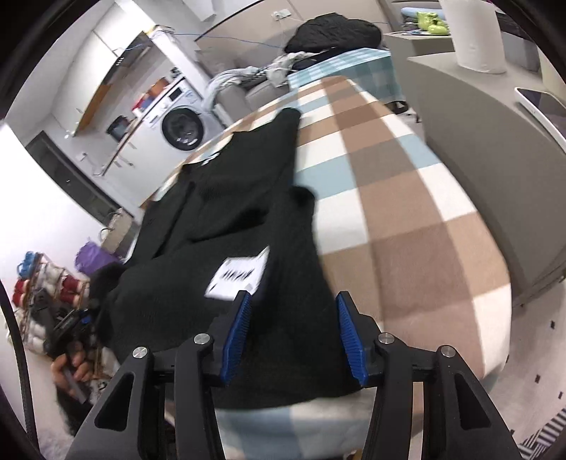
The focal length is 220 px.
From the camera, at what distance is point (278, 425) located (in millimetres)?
119

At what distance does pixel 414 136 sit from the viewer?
0.207 meters

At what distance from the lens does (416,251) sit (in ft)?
0.475

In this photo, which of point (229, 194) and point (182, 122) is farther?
point (182, 122)

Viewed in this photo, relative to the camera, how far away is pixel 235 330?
0.089 m

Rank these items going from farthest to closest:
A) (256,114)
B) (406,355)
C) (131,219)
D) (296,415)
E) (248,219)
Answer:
(131,219) > (256,114) > (248,219) > (296,415) > (406,355)

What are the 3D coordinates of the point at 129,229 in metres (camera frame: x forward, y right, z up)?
(1.396, -1.303, 0.127)

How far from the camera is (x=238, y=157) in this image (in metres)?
0.356

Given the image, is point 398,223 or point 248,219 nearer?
point 398,223

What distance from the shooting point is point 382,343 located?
0.074 meters

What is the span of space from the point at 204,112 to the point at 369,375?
7.849ft

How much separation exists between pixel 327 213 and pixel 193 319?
0.170 metres

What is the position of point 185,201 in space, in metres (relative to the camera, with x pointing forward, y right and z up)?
(0.396, -0.214, 0.088)

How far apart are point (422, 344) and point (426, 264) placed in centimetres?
5.7

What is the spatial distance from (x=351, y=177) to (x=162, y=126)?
2458 millimetres

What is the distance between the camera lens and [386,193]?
0.188m

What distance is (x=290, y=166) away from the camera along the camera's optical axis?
0.276 metres

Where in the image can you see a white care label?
[238,274]
